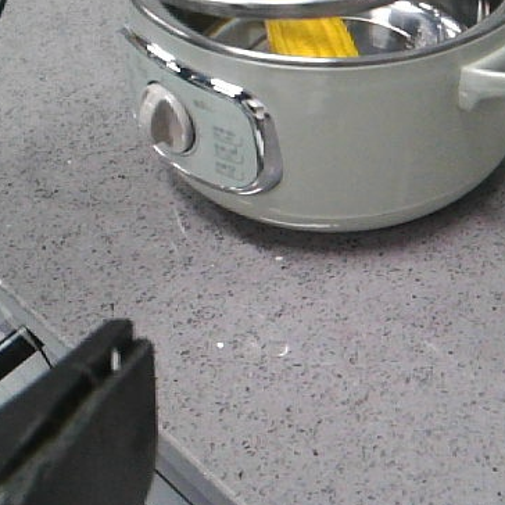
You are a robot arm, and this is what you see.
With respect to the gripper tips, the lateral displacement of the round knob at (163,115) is 0.086m left.
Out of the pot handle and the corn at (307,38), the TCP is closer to the pot handle.
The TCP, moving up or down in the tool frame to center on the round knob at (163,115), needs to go 0.024m down.
